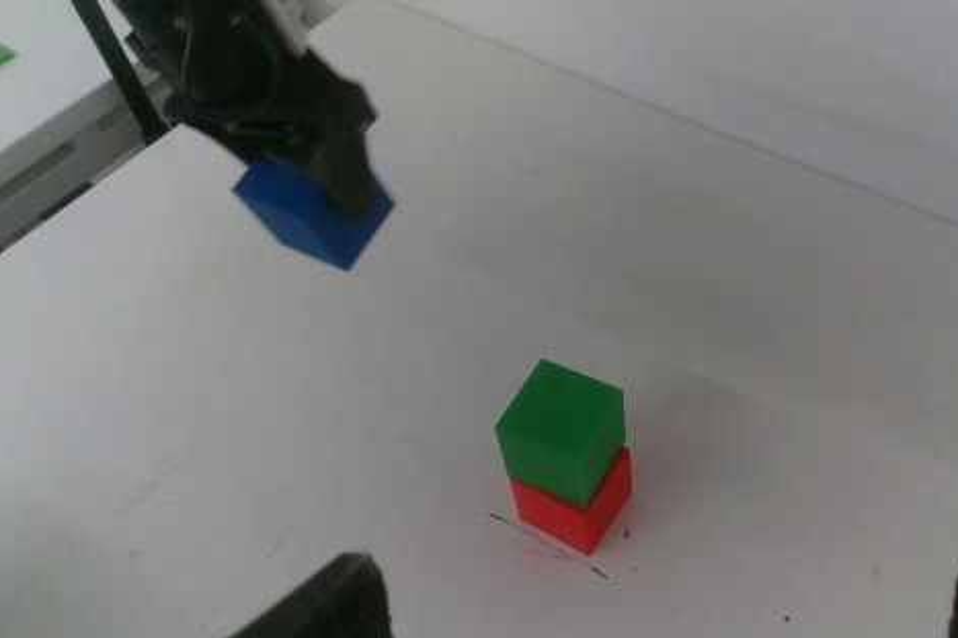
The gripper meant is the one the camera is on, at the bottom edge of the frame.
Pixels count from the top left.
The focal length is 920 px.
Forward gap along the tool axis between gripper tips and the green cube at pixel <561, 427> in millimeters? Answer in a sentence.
The forward distance from the fingertips along the gripper's axis to the green cube at pixel <561, 427> is 331 mm.
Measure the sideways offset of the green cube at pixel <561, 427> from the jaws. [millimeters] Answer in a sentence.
In the left-right direction, the green cube at pixel <561, 427> is displaced from the claw by 37 mm to the left.
